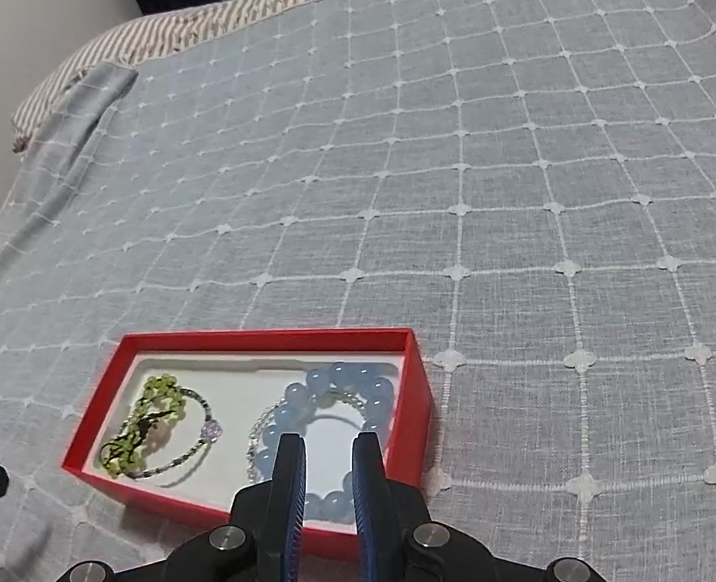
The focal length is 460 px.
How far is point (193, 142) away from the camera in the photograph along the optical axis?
665 millimetres

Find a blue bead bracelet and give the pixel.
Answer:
(336, 386)

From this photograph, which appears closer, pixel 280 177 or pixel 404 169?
pixel 404 169

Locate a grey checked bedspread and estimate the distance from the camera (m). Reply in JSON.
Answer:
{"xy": [568, 161], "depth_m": 0.353}

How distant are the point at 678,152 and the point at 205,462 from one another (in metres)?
0.424

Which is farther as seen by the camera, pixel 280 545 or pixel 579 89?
pixel 579 89

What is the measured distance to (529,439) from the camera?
20.0cm

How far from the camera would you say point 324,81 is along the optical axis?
61.5cm

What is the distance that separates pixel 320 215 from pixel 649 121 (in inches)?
13.08

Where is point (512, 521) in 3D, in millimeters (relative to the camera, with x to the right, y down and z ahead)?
(69, 99, 174)

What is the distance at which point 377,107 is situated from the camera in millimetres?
532

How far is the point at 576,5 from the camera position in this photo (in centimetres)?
46.6

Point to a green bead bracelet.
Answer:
(142, 420)

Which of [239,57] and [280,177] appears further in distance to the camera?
[239,57]

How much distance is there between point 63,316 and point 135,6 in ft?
8.063

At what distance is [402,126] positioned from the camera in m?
0.482

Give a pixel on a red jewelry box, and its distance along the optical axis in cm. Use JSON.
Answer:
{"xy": [422, 401], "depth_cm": 20.6}

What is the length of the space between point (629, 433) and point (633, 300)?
0.087 meters

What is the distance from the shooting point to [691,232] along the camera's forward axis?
250 mm

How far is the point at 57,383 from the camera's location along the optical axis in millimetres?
339

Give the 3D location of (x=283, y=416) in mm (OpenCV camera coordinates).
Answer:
(-34, 58, 203)
